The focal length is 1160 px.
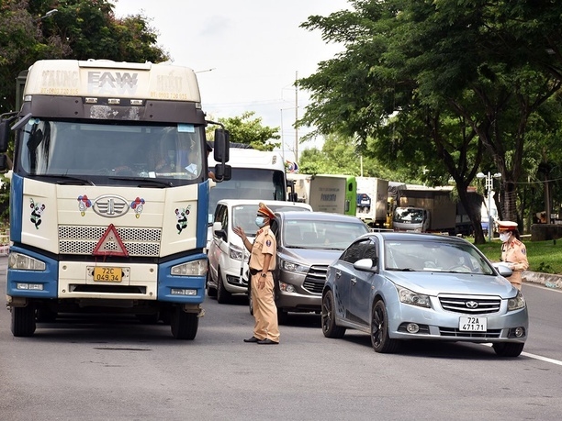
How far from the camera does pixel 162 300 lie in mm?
14241

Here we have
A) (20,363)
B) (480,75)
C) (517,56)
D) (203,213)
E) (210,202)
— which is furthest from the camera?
(480,75)

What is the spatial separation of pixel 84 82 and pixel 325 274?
5.17m

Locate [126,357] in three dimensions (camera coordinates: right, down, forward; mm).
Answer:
(-1720, 1634, 12961)

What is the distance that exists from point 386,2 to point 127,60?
10261 mm

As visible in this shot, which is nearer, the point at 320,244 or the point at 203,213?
the point at 203,213

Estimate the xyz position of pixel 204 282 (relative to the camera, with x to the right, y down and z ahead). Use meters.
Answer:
(-0.95, 0.90, 14.47)

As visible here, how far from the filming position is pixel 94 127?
1453cm

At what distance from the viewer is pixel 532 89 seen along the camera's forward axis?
44.4m

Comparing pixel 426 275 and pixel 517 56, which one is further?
pixel 517 56

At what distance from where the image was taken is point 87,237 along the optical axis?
14.1 meters

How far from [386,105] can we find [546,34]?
1413 cm

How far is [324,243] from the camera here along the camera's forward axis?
19.4 metres

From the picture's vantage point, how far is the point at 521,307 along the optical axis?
546 inches

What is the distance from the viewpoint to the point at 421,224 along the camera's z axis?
251ft

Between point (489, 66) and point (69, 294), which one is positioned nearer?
point (69, 294)

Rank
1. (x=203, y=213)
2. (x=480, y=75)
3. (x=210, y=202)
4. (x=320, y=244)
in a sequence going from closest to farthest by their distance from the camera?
(x=203, y=213)
(x=320, y=244)
(x=210, y=202)
(x=480, y=75)

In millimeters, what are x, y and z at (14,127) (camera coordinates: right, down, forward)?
(-3234, -1013, 14140)

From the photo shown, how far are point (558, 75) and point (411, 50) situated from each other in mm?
4442

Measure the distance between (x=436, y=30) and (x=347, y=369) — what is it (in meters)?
21.6

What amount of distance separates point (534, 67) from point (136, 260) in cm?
2516

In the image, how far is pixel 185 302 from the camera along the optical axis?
1439 centimetres

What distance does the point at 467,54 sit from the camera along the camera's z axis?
105 ft
